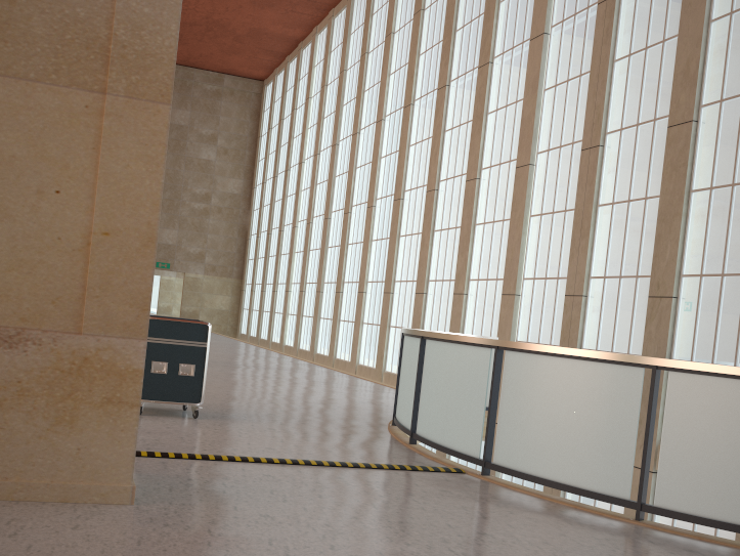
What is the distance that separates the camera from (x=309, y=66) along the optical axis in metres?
50.4

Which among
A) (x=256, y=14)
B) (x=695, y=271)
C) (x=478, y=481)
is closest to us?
(x=478, y=481)

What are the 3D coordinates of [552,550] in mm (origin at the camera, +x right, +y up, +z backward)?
(1602, -2391, -7806)

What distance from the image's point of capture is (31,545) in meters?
6.31

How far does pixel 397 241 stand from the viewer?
33.7 meters

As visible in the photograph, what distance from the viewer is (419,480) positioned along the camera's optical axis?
35.0 feet

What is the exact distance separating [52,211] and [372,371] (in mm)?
27423

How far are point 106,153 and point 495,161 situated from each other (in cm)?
1992

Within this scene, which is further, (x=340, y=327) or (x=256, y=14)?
(x=256, y=14)

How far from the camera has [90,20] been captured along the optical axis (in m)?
7.88

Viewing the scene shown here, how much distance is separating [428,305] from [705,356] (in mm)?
14114

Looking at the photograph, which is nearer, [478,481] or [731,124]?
[478,481]

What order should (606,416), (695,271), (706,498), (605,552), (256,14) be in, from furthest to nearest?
(256,14)
(695,271)
(606,416)
(706,498)
(605,552)

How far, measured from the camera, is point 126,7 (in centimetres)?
795

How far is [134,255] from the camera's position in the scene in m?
7.93

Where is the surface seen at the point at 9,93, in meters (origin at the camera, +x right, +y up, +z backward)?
(-2.99, 1.52, -7.67)

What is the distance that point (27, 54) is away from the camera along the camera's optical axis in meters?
7.72

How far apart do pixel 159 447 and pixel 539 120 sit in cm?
1646

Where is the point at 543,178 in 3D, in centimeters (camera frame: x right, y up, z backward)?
(455, 258, -2386)

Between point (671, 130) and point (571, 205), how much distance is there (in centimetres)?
407

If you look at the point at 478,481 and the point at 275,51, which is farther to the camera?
the point at 275,51

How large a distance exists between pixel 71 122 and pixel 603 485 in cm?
658

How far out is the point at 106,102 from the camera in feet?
25.9
